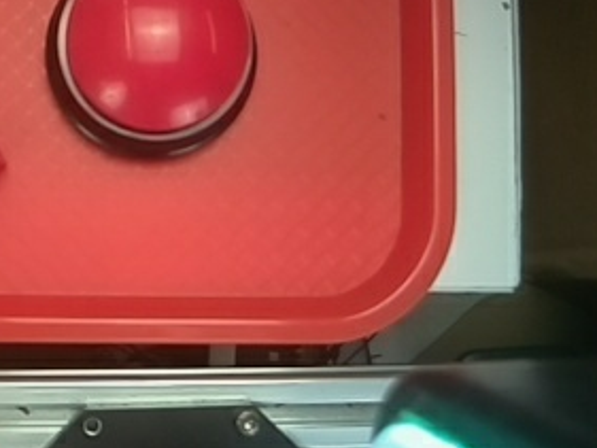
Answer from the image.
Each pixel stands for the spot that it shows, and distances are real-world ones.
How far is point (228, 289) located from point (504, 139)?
It comes to 14.0 centimetres.

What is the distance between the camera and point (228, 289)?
29.2 centimetres from the camera.

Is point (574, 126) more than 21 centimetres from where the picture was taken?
Yes.

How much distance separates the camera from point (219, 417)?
It's about 26.8 centimetres away.

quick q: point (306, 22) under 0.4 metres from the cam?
Yes.

